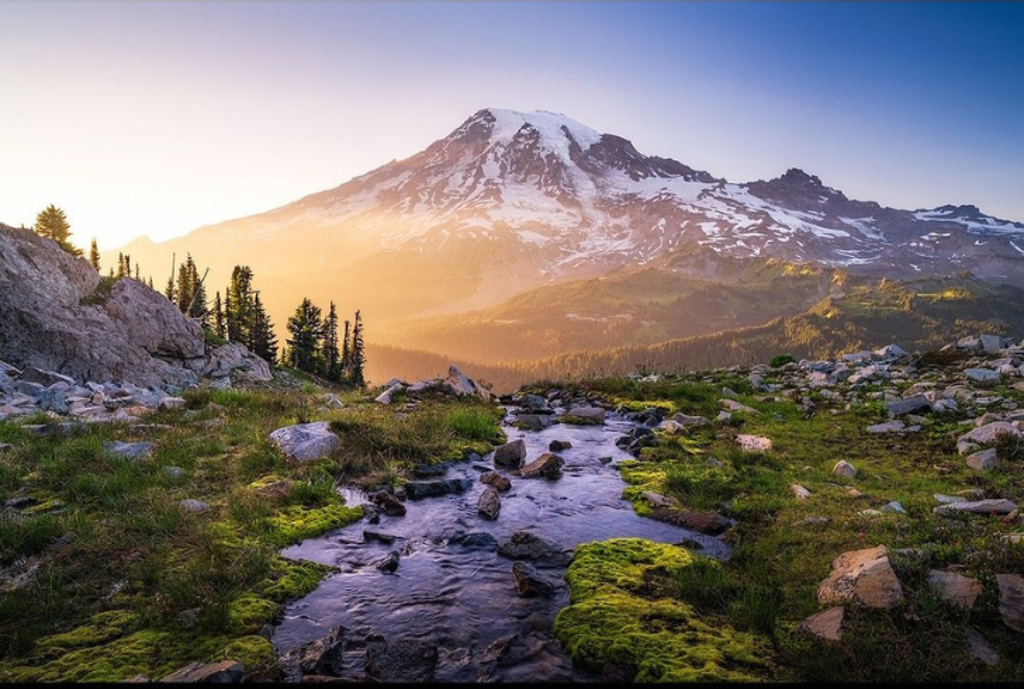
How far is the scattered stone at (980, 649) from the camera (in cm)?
466.0
